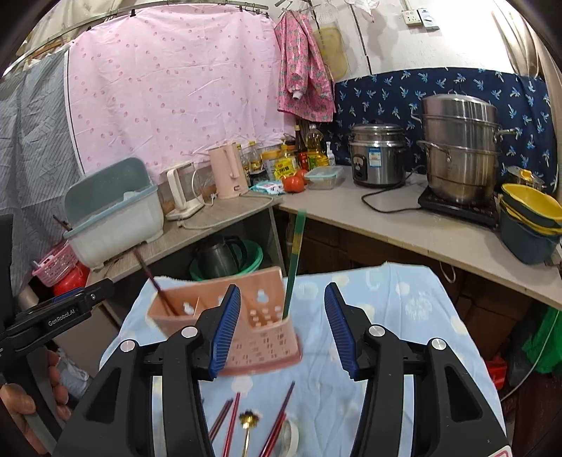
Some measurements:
* **the gold spoon near (x=249, y=420) camera range:** 211mm
* **the steamer pot near (x=460, y=151) depth value:** 409mm
* **pixel (x=124, y=301) depth (from camera):** 602mm
* **true distance the green chopstick near (x=292, y=260) to the gold spoon near (x=249, y=420):** 228mm
* **estimated depth of the dark red chopstick near (x=154, y=282):** 275mm
